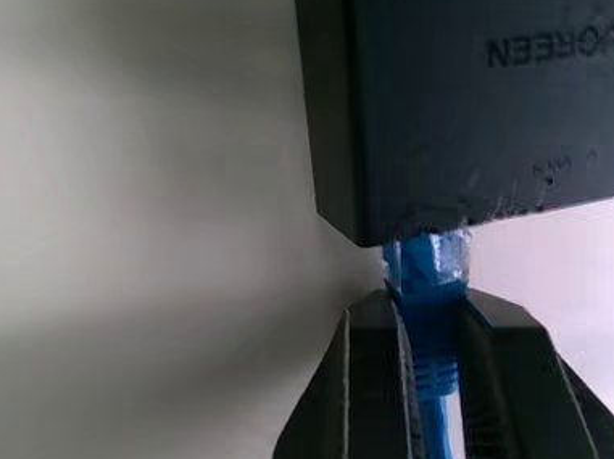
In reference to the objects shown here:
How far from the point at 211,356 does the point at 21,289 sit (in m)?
0.028

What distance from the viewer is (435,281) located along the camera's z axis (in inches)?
3.42

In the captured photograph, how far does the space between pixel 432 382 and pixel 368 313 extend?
0.063ft

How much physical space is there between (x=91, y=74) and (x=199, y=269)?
0.030 metres

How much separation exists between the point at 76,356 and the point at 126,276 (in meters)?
0.014

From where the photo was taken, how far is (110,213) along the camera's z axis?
8.6cm

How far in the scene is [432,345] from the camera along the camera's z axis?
8.9 centimetres

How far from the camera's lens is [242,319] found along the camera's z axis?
0.095m

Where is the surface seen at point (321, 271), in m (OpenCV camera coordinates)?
(0.002, 0.007, 0.098)

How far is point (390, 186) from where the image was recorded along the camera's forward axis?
0.071 meters

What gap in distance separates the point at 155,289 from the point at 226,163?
0.020 meters

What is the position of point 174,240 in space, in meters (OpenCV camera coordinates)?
(-0.019, 0.002, 0.090)

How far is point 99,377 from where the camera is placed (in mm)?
90

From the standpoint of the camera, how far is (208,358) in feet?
0.310

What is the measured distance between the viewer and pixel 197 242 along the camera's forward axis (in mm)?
91

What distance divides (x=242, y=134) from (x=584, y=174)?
0.147ft

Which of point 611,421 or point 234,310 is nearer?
point 611,421

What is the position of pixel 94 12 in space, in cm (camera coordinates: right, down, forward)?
(-2.6, -2.7, 8.1)

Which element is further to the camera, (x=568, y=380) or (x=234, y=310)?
(x=234, y=310)

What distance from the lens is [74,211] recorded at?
0.279ft
